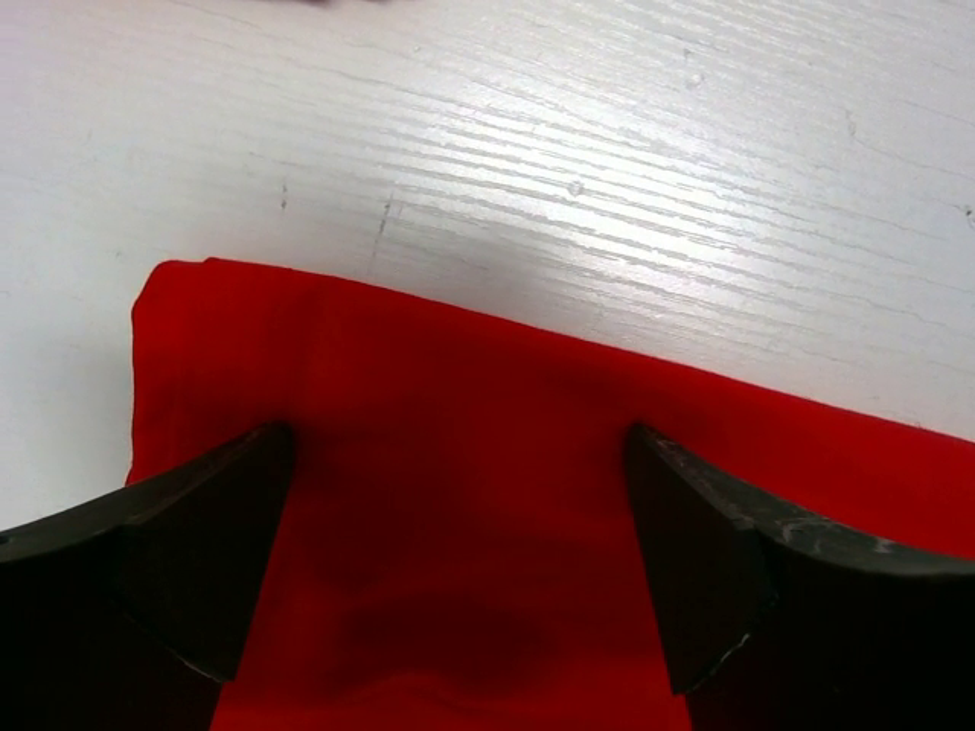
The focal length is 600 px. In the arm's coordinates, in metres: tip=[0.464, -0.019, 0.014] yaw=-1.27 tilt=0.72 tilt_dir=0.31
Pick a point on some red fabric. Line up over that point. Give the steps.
Red fabric: pixel (454, 582)
Going straight down, the gripper lands at: (455, 435)
Error right in the image ≈ 0.000 m
Error up in the image ≈ -0.041 m
Image right, in the arm's axes = (cos(yaw), sin(yaw)) = (cos(-1.27), sin(-1.27)) = (0.296, -0.955)
Image up, in the arm's axes = (-sin(yaw), cos(yaw)) = (0.955, 0.296)
Move = error right * image right + error up * image up = 0.000 * (0.296, -0.955) + (-0.041) * (0.955, 0.296) = (-0.039, -0.012) m
New position = tip + move = (0.464, -0.019) + (-0.039, -0.012) = (0.425, -0.031) m
Length of the move = sqrt((-0.039)^2 + (-0.012)^2) = 0.041 m
Lined up before the move (within 0.02 m)? 0.041 >= 0.02, so no
